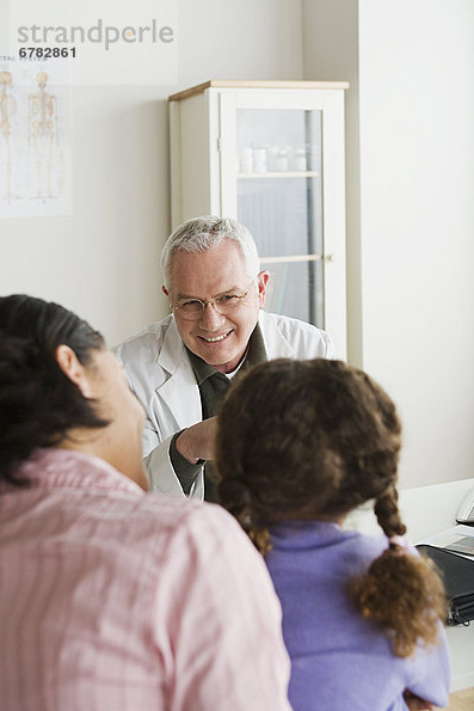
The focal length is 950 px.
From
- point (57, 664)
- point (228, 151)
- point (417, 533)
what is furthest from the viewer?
point (228, 151)

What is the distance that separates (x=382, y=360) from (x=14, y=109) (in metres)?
1.70

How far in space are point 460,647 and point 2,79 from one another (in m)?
2.82

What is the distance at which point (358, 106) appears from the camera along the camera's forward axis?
3648mm

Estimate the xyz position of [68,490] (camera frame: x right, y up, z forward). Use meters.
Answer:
(-0.15, -0.12, 0.85)

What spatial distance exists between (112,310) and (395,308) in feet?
3.70

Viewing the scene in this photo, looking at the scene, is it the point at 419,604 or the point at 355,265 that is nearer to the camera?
the point at 419,604

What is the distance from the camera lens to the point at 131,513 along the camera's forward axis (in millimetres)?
793

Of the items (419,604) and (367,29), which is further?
(367,29)

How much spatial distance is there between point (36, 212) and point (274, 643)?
305 centimetres

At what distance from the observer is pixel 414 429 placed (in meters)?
3.91

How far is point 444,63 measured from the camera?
12.4 ft

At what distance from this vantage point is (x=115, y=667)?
731 millimetres

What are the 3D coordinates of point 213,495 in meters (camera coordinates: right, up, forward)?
(-0.05, -0.29, 1.95)

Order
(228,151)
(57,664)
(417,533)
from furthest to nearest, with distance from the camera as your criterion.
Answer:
(228,151), (417,533), (57,664)

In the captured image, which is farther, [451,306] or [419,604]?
[451,306]

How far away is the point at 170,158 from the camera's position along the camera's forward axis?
12.4 feet

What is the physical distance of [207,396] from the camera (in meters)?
2.11

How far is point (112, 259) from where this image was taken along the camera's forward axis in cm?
375

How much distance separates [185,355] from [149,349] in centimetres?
9

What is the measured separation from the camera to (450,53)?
3783 millimetres

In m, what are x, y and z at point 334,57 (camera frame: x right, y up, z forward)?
(0.39, 1.19, 3.80)

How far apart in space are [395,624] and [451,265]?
304 cm
